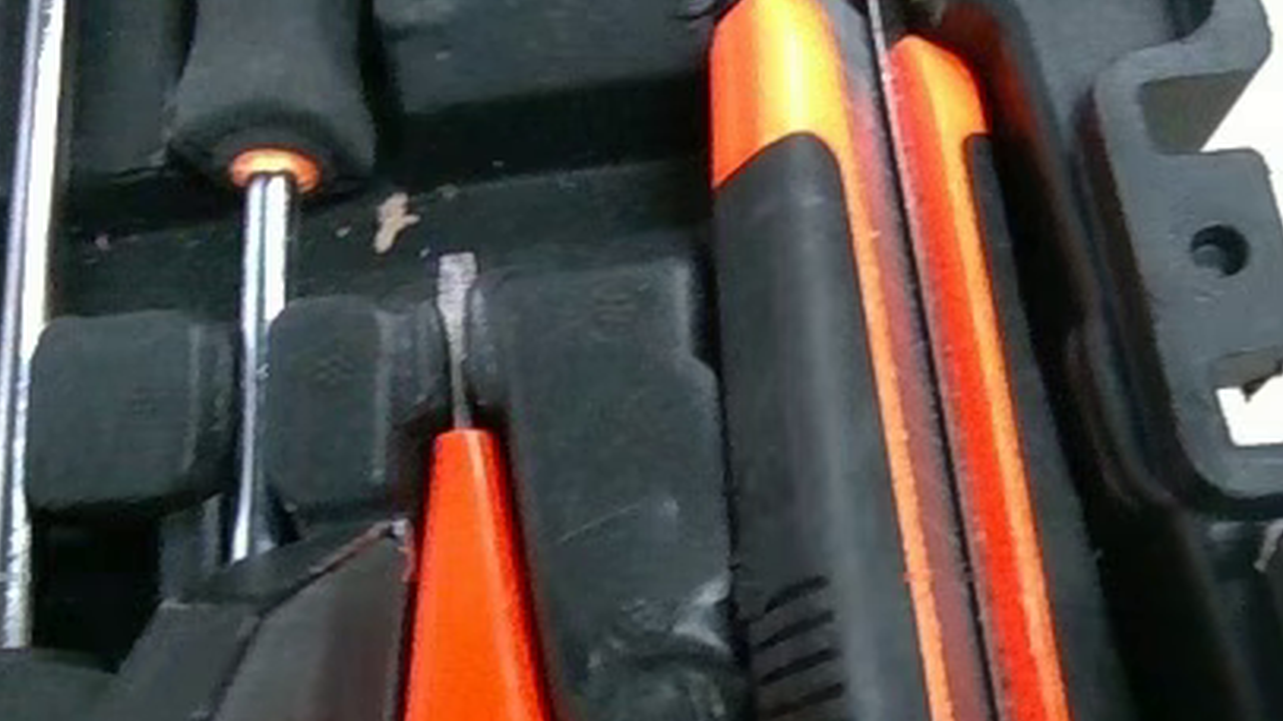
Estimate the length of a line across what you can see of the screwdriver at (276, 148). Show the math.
Actual size ≈ 1.9 cm
Endpoints: (178, 148), (374, 148)
Apparent size = 374 − 178 = 196 px
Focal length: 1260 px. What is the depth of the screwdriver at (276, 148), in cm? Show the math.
Distance from the camera = focal length × actual size / apparent size = 1260 × 1.9 / 196 = 12.2 cm
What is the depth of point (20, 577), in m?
0.11
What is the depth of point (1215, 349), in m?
0.10
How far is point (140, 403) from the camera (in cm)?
11.3
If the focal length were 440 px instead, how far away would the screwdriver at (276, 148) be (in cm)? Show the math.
Distance from the camera = focal length × actual size / apparent size = 440 × 1.9 / 196 = 4.3 cm
